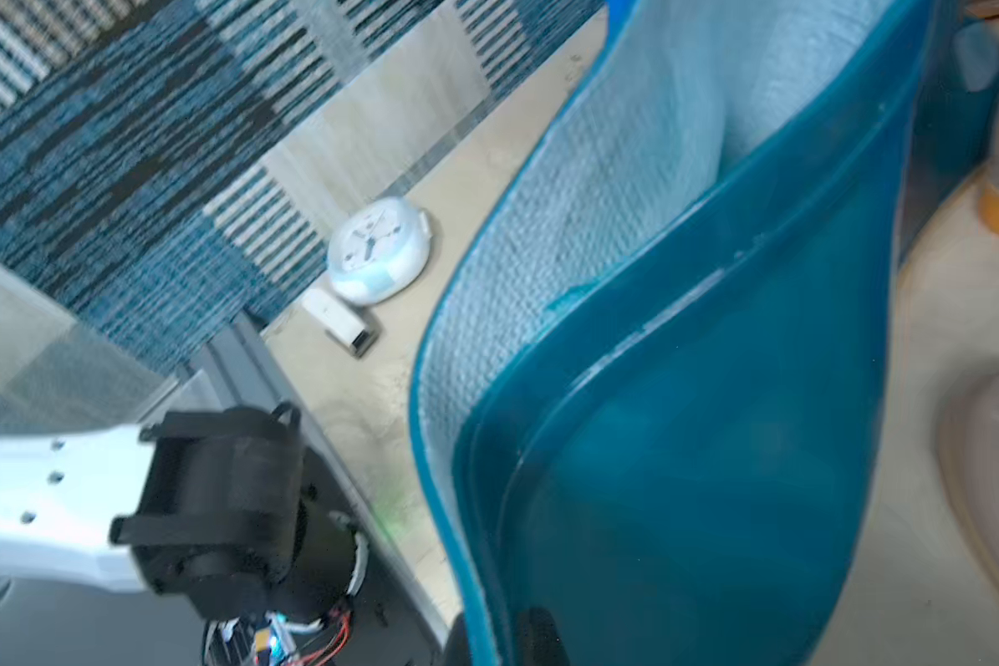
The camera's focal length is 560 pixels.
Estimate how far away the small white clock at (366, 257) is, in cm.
50.2
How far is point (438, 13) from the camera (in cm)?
59.5
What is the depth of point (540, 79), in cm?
62.7
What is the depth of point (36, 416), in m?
0.53
